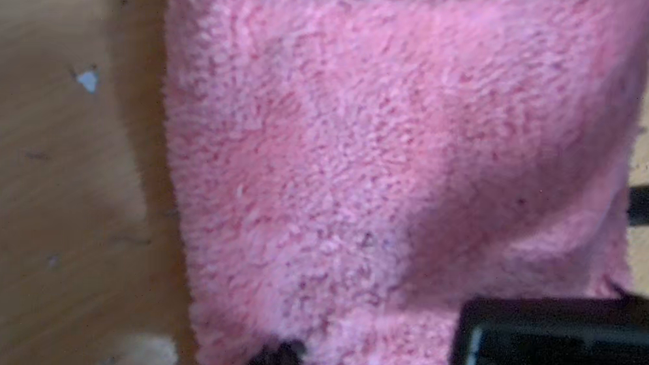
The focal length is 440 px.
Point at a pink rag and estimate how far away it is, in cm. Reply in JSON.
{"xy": [400, 138], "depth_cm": 8.3}
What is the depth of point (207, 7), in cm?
7.2
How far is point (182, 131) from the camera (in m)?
0.079
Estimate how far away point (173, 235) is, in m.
0.090
